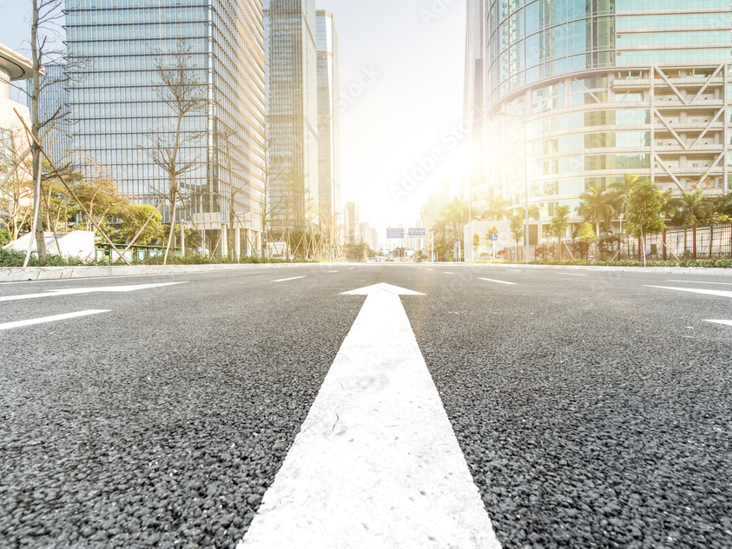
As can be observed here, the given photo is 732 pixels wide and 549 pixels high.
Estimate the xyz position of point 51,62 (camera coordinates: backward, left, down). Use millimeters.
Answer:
(-13632, 10438, -7069)

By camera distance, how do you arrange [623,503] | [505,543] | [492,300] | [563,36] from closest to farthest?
[505,543]
[623,503]
[492,300]
[563,36]

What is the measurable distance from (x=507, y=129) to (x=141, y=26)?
6472 cm

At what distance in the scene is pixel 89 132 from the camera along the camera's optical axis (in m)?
67.1

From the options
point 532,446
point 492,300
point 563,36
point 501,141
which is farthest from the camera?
point 501,141

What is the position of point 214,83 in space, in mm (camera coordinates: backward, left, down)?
(-64775, 24149, -30616)

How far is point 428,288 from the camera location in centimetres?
599

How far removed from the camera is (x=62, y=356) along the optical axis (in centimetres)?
179

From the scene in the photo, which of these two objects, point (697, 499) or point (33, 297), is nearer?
point (697, 499)

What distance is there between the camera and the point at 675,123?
56335 millimetres

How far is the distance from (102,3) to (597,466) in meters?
91.9

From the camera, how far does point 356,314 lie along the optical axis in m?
3.15

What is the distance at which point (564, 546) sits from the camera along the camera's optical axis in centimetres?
56

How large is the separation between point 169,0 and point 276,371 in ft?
279

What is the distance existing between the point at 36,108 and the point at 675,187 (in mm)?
70264

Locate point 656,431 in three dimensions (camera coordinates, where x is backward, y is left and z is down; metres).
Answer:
(-0.93, -0.70, 0.38)

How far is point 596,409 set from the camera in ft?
3.55

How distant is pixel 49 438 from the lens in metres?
0.94

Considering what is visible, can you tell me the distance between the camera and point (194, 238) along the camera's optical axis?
55.9 meters

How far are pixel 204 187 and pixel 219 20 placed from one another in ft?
94.4

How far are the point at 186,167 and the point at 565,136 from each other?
57.8 meters

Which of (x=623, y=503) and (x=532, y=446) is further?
(x=532, y=446)

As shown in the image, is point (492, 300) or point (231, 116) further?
point (231, 116)
